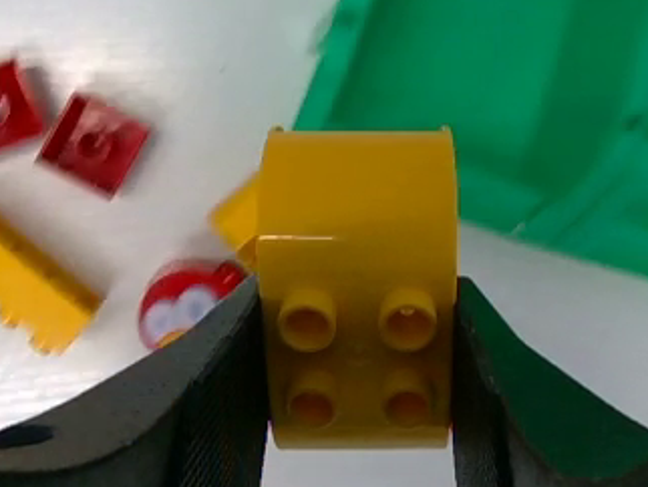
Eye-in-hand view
> What's the z-distance of the point at (562, 284) from the camera? Give it in centimetres.
about 36.7 cm
> Please determine how far apart the point at (562, 284) and the point at (375, 302) are. Give it in centimetres.
about 26.0 cm
> From the camera, how far is the point at (65, 121)? Give it in centimetres.
about 30.8 cm
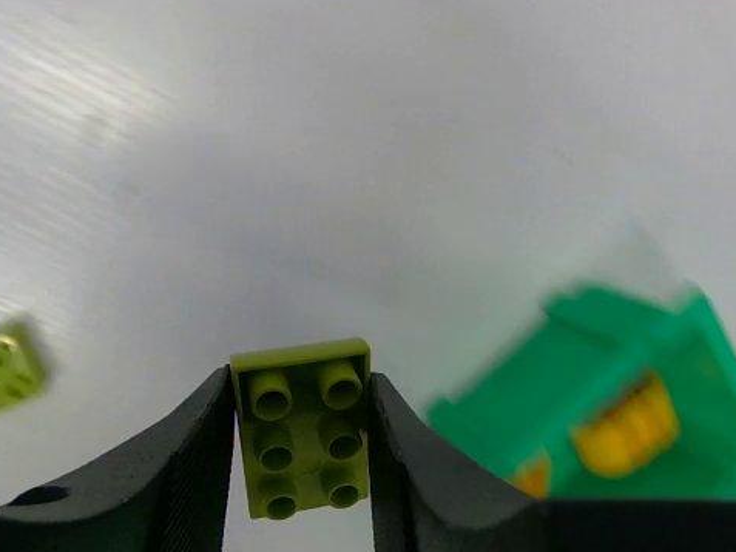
> What's the z-distance of the point at (597, 341) from the camera? Give it in centimetres.
about 29.4 cm
> Please determine how far apart the point at (597, 341) and the point at (256, 165) are. Give it in centimetres.
about 18.1 cm
> From the camera, how far is the point at (600, 412)? Give it in centimetres.
about 33.0 cm
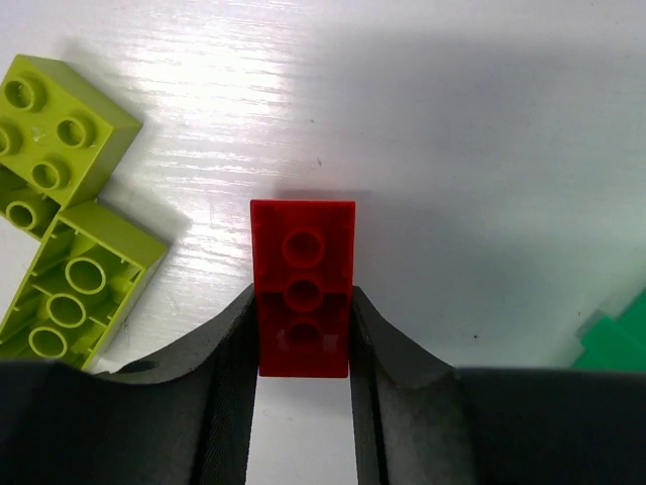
> What's the z-distance of the point at (411, 210) from the camera? Give it in centimetres.
about 13.7 cm
> Please determine how far apart the point at (223, 143) and the point at (411, 210) are. Give it in centimetres.
about 6.7 cm
> From the camera, how far is the point at (124, 79)? Give it in centimetres.
about 12.4 cm
